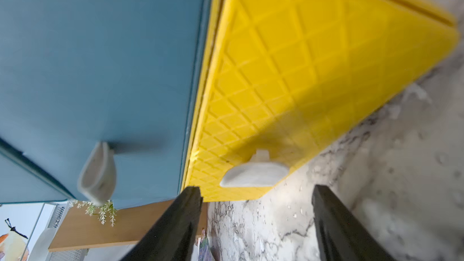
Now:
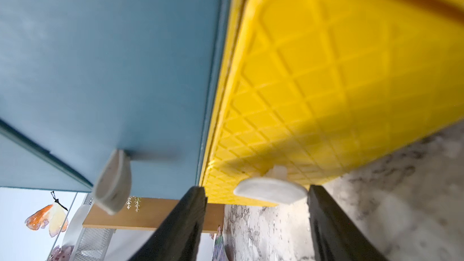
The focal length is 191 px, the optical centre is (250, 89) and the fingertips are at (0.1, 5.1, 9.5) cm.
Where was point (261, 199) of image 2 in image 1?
[247, 186]
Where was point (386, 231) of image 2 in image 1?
[351, 189]
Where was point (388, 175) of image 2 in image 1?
[351, 143]
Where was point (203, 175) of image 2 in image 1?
[188, 169]
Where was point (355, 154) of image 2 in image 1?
[327, 129]
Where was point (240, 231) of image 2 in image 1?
[225, 229]
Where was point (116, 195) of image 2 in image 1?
[103, 184]
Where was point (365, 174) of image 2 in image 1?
[333, 146]
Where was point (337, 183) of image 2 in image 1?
[312, 160]
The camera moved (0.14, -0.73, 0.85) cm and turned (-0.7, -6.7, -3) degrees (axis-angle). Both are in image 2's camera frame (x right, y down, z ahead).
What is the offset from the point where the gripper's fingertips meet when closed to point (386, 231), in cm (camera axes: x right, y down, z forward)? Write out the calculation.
In image 1: (351, 189)
Lens distortion: small
Without the rotation = (351, 189) rotated by (0.7, 6.7, 3) degrees = (375, 199)
Parallax in y = 199 − 231 = -32 px
Pixels from centre = 199 − 89 = 110 px
Depth = (focal length × move down − pixels from centre × move ahead) ÷ parallax = (191 × (-0.73) − 110 × 0.85) ÷ (-32) = (-139.43 − 93.5) ÷ (-32) = -232.93 ÷ (-32) = 7.3 cm
Right of the camera ≈ 5.2 cm
Down from the camera ≈ 5.0 cm
Offset = (right, down, depth) − fingertips = (5.2, 5.0, 7.3) − (0.1, 5.1, 9.5) = (5.1, -0.1, -2.2) cm
Between the fingers? no
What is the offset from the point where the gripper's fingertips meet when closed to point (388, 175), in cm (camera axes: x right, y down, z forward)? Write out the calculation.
In image 1: (351, 143)
Lens distortion: small
Without the rotation = (351, 143) rotated by (0.7, 6.7, 3) degrees = (378, 150)
Parallax in y = 150 − 175 = -25 px
Pixels from centre = 150 − 89 = 61 px
Depth = (focal length × move down − pixels from centre × move ahead) ÷ parallax = (191 × (-0.73) − 61 × 0.85) ÷ (-25) = (-139.43 − 51.85) ÷ (-25) = -191.28 ÷ (-25) = 7.7 cm
Right of the camera ≈ 5.5 cm
Down from the camera ≈ 3.2 cm
Offset = (right, down, depth) − fingertips = (5.5, 3.2, 7.7) − (0.1, 5.1, 9.5) = (5.4, -1.9, -1.8) cm
Between the fingers? no
